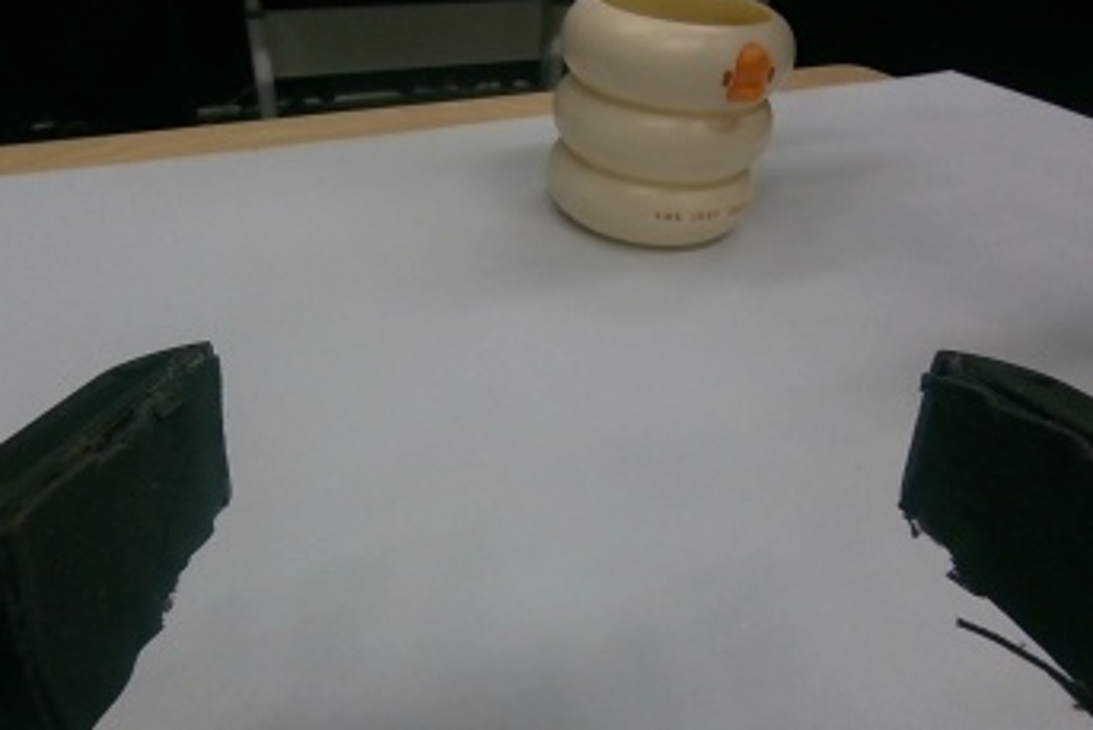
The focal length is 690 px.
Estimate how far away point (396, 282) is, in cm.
29.5
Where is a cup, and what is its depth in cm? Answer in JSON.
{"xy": [677, 52], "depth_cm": 27.3}
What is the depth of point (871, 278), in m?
0.321
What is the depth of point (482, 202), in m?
0.358
